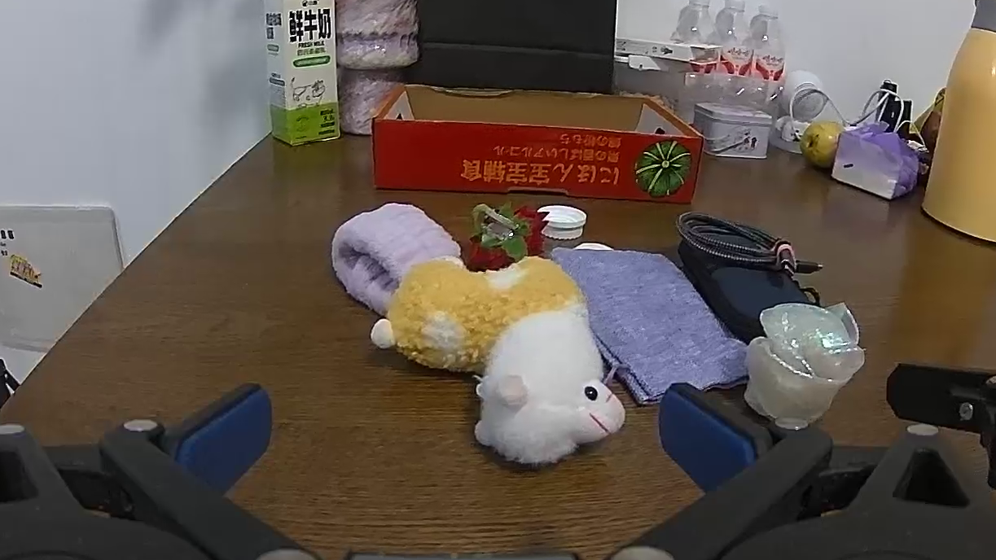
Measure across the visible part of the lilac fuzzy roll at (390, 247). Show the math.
True size: about 7.1 cm
Endpoints: (343, 284), (429, 218)
Size in pixels = sqrt((429 - 343)^2 + (284 - 218)^2) = 108 px
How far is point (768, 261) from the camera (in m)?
0.378
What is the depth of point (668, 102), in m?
0.801
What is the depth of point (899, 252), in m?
0.501
